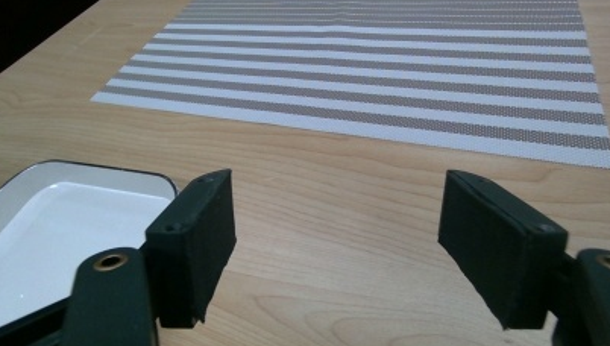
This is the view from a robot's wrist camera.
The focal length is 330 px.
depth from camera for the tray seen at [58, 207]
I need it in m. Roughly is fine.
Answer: approx. 0.25 m
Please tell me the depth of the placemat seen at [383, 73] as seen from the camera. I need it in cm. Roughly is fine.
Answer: approx. 29 cm
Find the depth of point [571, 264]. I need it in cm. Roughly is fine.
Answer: approx. 7 cm
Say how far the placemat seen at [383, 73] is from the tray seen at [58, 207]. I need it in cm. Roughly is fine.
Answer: approx. 28 cm
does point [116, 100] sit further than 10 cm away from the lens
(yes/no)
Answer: yes
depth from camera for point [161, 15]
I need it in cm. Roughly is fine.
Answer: approx. 44 cm
